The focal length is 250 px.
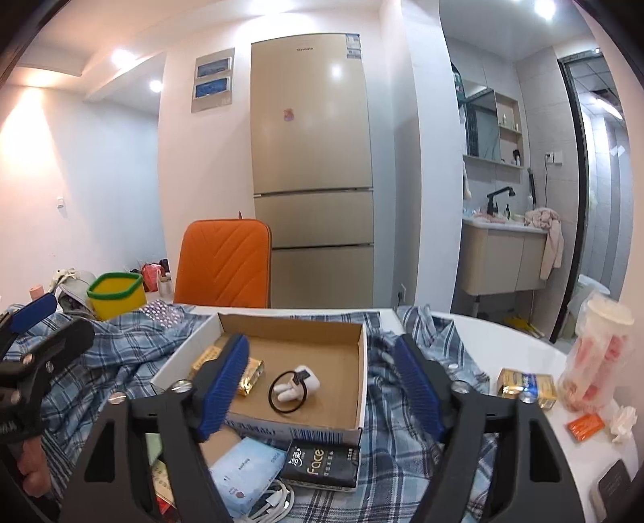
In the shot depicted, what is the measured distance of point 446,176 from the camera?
103.9cm

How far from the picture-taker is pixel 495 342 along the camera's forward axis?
13.17 inches

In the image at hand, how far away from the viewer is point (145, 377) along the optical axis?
270mm

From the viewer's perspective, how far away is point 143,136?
2.262m

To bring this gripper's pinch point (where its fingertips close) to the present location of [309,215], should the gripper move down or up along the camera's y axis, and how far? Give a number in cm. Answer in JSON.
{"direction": "up", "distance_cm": 27.6}

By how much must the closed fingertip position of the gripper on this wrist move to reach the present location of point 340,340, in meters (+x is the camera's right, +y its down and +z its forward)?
(0.027, 0.067, 0.232)

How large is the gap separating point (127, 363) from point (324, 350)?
1.008 ft

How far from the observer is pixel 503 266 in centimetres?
116.4

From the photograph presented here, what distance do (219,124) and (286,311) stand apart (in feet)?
4.944

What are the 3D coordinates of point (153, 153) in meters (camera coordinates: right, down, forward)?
(-2.314, -1.613, 2.523)

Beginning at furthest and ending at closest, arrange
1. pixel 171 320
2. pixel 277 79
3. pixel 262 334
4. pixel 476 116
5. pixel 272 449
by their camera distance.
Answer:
1. pixel 476 116
2. pixel 277 79
3. pixel 171 320
4. pixel 262 334
5. pixel 272 449

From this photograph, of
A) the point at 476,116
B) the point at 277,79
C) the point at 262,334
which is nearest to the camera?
the point at 262,334

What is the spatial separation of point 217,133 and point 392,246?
1.434 metres

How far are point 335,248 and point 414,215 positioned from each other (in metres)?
0.475

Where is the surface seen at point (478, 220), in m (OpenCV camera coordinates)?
(0.882, -0.288, 1.168)

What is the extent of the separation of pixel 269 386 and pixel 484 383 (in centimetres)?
27.2

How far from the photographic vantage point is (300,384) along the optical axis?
0.258 m

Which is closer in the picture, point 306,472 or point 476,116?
point 306,472

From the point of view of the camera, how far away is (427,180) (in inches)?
41.50

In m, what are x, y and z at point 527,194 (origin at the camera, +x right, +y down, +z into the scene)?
(1.634, -0.608, 1.385)

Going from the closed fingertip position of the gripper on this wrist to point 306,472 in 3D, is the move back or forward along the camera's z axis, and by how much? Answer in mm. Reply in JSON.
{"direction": "forward", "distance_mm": 25}

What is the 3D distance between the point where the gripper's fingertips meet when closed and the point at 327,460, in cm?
13.2

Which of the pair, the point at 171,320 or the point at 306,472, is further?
the point at 171,320

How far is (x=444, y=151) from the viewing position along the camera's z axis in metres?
1.001

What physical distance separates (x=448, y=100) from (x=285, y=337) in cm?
130.5

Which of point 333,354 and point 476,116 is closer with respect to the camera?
point 333,354

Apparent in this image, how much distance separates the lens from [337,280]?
3.737 ft
